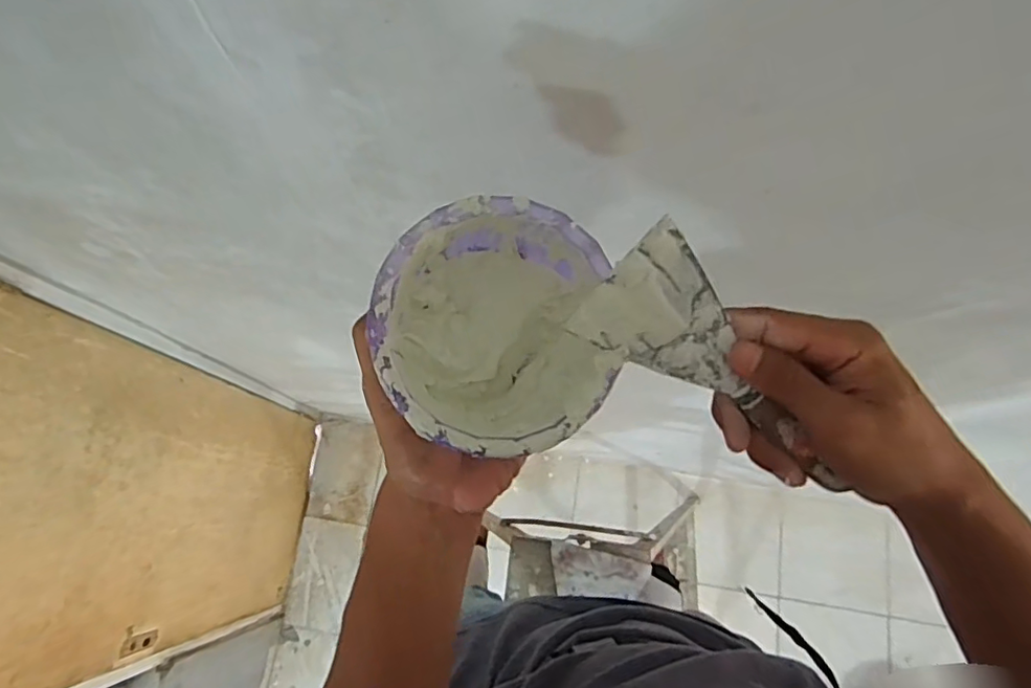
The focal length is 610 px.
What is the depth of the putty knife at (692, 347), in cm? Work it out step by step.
Edges: (663, 218), (845, 491)
Real size across the view ≈ 16.6 cm
Size in the image = √((845 − 663)² + (491 − 218)²) = 328 px
Depth = focal length × real size ÷ size in the image = 610 × 16.6 ÷ 328 = 30.9 cm
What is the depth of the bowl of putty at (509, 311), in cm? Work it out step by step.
Edges: (492, 196), (492, 458)
Real size across the view ≈ 14.1 cm
Size in the image = 458 − 196 = 262 px
Depth = focal length × real size ÷ size in the image = 610 × 14.1 ÷ 262 = 32.8 cm
